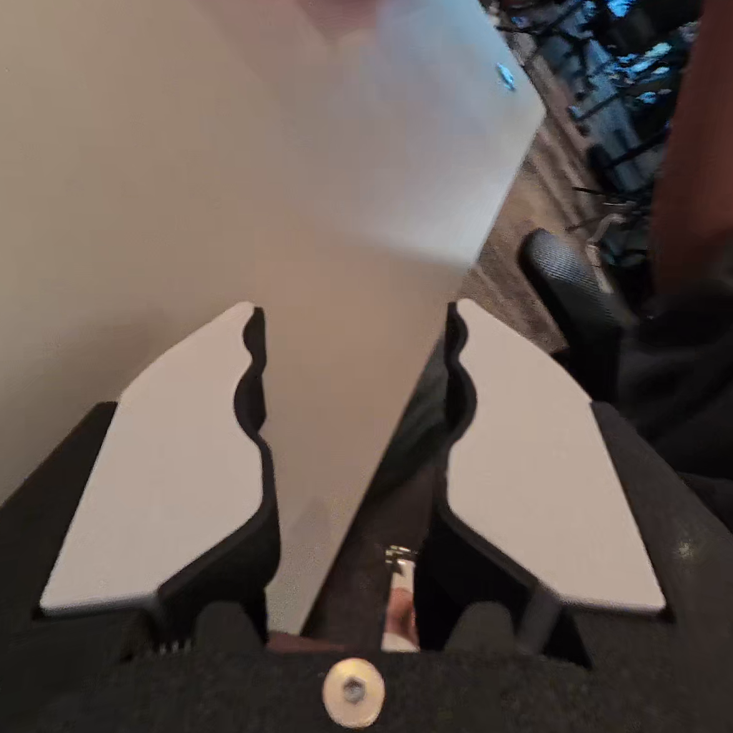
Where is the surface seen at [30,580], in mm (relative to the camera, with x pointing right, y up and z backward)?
(-42, -27, -64)

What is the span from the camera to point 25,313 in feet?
0.479

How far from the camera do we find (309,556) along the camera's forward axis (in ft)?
0.612

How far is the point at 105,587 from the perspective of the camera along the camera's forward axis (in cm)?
6.3

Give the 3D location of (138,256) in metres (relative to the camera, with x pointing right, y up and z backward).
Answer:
(-0.081, 0.039, -0.176)

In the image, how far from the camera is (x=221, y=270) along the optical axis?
0.198m

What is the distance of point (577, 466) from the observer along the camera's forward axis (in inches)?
3.14

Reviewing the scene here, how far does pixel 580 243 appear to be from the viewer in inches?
109.42

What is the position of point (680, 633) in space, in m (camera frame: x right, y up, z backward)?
(0.036, -0.030, -0.059)

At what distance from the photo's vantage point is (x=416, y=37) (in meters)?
0.413

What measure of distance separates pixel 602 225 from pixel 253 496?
11.207 feet

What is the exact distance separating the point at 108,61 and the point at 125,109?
22mm

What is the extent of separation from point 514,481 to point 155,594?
51 millimetres

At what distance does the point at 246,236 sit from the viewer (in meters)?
0.214

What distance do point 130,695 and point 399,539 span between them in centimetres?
19.0

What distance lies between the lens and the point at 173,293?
18.1 centimetres
